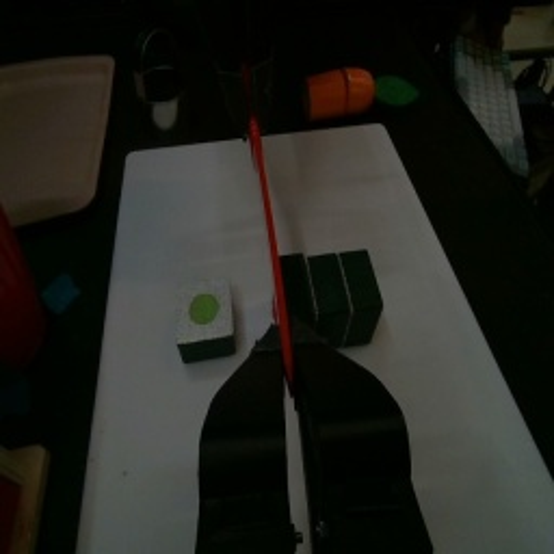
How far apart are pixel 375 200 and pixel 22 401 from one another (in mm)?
286

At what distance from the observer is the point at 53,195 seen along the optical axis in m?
0.30

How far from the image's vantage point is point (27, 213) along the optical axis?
0.935ft

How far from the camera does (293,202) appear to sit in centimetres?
29.5

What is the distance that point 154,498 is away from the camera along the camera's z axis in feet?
0.60

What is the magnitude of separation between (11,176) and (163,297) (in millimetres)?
195

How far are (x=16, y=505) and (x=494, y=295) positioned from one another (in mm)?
322

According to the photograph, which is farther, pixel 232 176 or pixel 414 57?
pixel 414 57

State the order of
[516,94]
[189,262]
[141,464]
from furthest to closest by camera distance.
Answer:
[516,94], [189,262], [141,464]

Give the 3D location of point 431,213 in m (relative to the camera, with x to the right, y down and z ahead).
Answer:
(0.135, -0.046, 0.292)

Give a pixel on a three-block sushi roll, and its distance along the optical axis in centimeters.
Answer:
(327, 299), 19.7 centimeters

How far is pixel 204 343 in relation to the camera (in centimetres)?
20.9

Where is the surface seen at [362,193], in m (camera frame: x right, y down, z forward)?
(0.077, -0.061, 0.301)

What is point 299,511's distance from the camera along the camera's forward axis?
0.577 feet

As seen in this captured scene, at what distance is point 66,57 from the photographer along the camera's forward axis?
418 millimetres

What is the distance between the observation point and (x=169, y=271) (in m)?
0.26

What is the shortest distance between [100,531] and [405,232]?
0.859 ft

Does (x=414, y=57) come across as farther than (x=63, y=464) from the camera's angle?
Yes

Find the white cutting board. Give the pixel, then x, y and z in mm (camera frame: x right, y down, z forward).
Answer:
(418,234), at (118, -30, 279)
